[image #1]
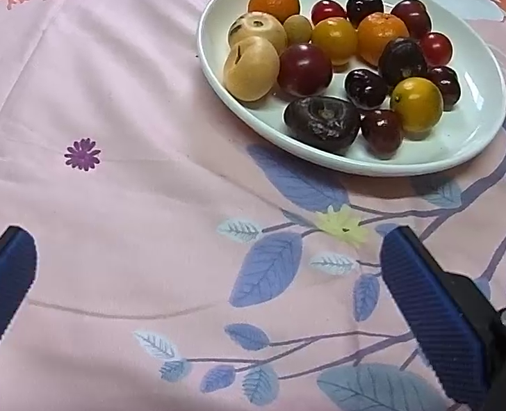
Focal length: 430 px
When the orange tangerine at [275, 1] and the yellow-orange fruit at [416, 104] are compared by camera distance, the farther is the orange tangerine.
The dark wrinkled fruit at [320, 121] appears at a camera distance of 25.9cm.
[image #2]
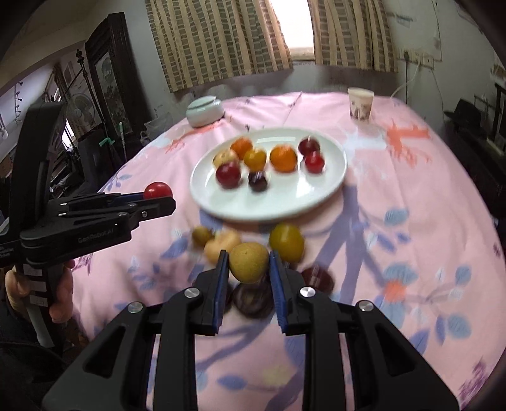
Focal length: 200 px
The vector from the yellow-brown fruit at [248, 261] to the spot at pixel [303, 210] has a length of 12.9cm.
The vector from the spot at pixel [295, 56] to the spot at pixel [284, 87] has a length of 22.7cm.
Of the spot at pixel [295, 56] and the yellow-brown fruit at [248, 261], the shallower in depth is the yellow-brown fruit at [248, 261].
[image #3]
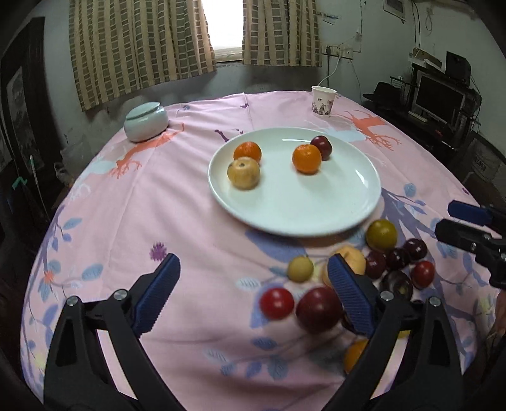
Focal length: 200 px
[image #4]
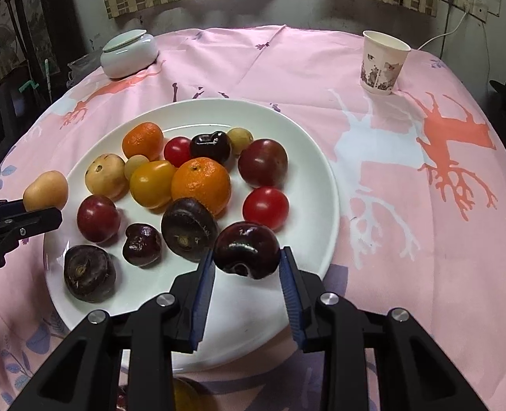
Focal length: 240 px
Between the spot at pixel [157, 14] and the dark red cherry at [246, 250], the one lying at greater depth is the spot at pixel [157, 14].
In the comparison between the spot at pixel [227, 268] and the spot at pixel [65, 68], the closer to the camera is the spot at pixel [227, 268].
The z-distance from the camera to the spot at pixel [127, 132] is 23.3cm.
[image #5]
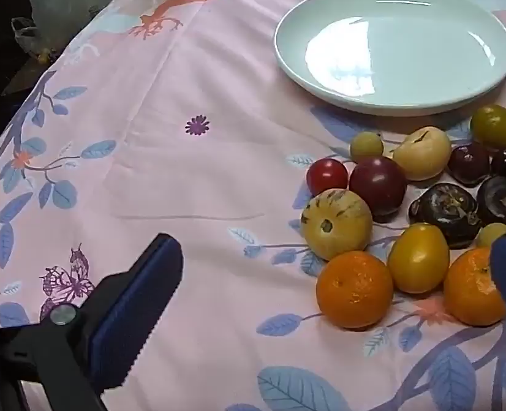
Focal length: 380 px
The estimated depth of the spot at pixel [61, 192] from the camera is 33.7cm.
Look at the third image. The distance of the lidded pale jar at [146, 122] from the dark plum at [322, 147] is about 43.6cm.
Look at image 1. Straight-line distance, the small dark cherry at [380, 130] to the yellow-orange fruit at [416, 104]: 3.4cm.
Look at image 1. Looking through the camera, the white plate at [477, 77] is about 32.3cm away.
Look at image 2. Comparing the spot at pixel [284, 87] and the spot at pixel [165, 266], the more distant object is the spot at pixel [284, 87].
